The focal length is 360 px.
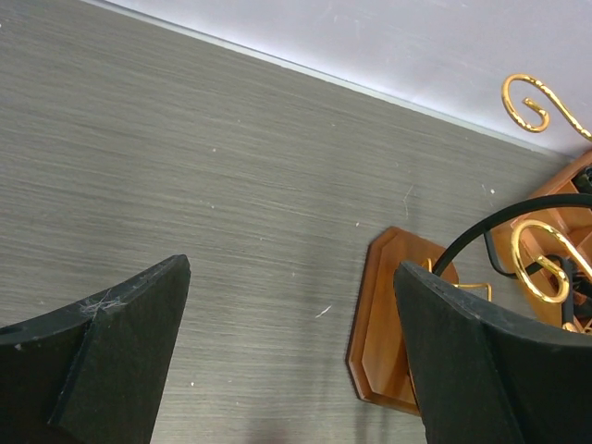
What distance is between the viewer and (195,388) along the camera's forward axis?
1.160 feet

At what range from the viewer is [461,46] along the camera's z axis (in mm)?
485

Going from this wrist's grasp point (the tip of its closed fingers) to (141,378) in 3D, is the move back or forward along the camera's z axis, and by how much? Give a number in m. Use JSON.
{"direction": "back", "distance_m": 0.045}

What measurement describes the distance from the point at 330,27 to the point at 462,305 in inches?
18.53

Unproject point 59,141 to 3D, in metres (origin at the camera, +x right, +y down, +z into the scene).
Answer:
(-0.250, -0.086, 0.379)

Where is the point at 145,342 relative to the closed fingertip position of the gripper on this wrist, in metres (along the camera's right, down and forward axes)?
(-0.042, 0.019, -0.043)

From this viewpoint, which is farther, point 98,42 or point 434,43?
point 434,43

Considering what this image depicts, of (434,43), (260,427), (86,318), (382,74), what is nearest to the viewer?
(86,318)

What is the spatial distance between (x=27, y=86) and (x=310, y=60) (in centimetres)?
35.3

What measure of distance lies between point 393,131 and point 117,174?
0.381 metres

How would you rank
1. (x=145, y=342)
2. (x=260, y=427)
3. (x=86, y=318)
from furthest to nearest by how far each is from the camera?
1. (x=260, y=427)
2. (x=145, y=342)
3. (x=86, y=318)

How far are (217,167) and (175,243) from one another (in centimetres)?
10.4

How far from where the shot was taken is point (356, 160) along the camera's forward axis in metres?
0.503

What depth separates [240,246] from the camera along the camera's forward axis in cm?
41.1

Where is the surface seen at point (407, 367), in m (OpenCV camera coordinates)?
(0.131, 0.169, 0.422)

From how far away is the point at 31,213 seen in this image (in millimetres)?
351

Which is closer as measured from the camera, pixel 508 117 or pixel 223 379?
pixel 223 379

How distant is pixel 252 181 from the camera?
0.440 metres

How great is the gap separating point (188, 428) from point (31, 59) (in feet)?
1.390

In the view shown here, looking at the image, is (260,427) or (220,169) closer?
(260,427)

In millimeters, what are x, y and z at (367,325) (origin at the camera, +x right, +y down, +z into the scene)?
(84, 119, 423)

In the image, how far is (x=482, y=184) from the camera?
0.574m

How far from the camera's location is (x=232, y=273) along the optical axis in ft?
1.310

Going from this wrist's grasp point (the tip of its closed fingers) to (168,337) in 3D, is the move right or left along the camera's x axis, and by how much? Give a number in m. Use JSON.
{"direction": "left", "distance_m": 0.042}

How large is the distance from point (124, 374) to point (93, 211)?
32.5cm

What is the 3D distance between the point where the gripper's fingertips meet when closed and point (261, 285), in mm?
265

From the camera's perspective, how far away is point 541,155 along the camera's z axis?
646 millimetres
